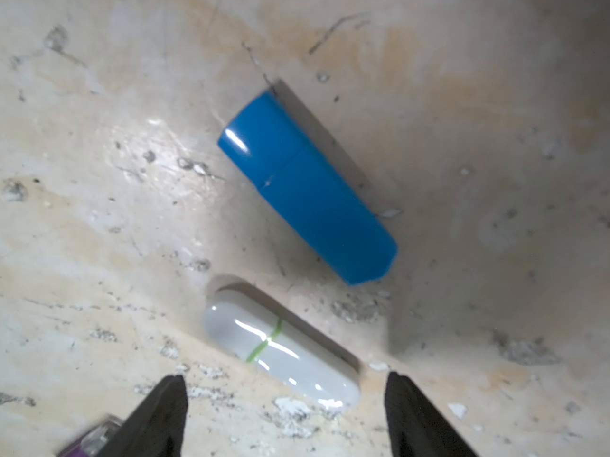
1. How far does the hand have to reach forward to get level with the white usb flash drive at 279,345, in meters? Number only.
0.008
